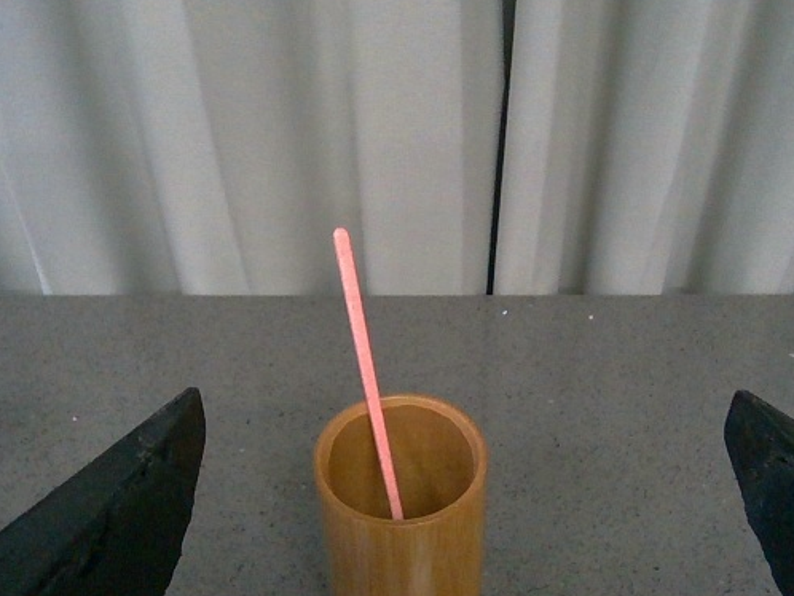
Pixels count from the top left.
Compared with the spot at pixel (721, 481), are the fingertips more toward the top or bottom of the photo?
Top.
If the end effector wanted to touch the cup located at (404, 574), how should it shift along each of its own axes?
Left by 0.6 cm, down by 18.0 cm, forward by 9.1 cm.
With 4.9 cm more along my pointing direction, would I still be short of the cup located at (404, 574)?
Yes.
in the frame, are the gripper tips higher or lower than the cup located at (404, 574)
Higher.
